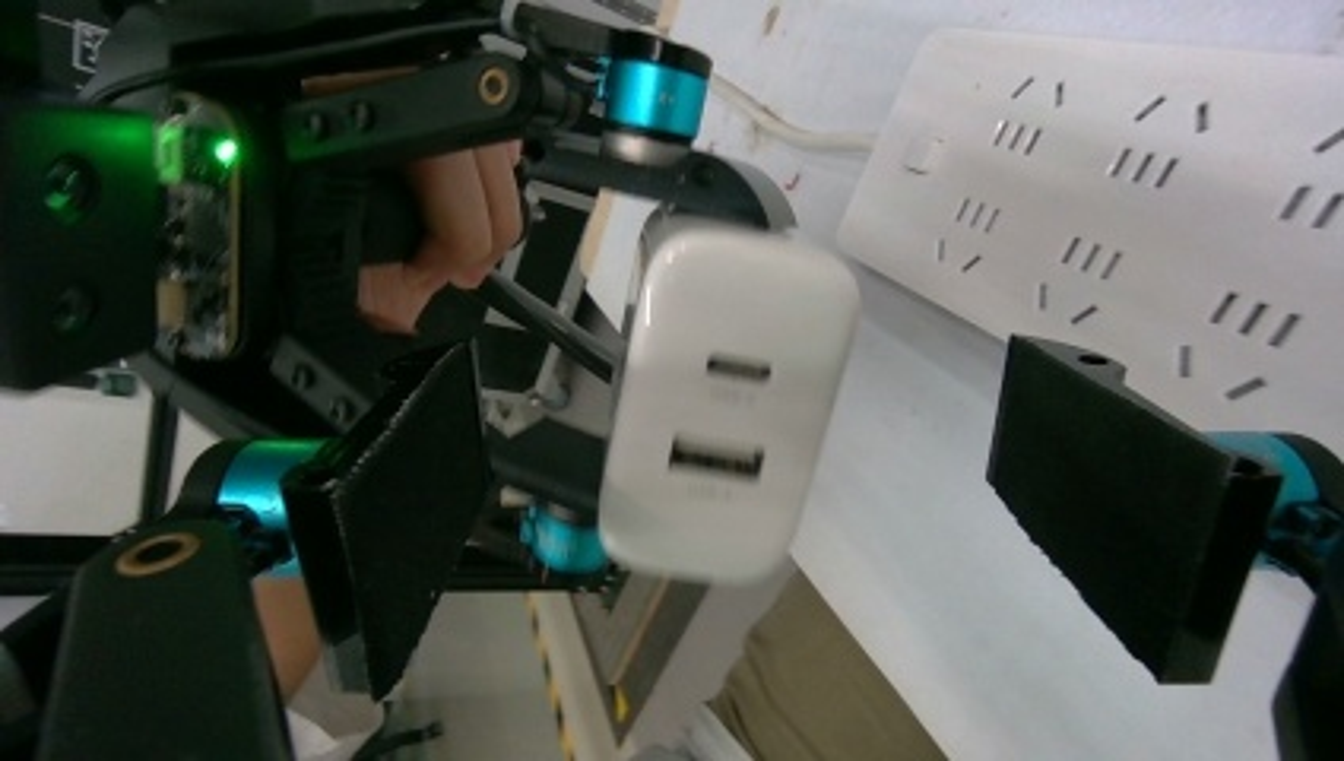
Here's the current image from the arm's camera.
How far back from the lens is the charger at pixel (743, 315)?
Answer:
~9.9 centimetres.
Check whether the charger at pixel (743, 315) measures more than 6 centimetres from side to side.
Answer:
No.
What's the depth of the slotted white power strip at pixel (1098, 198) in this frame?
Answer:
~18.6 centimetres.
